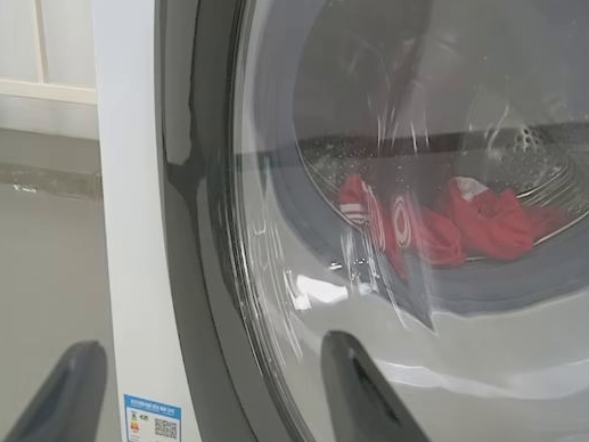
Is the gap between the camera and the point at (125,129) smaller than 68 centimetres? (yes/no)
Yes.

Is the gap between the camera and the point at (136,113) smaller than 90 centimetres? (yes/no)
Yes.

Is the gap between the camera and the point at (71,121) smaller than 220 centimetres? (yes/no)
Yes.

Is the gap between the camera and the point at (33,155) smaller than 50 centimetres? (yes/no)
No.

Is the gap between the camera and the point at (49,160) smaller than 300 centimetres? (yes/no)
Yes.

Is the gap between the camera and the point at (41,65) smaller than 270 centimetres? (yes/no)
Yes.

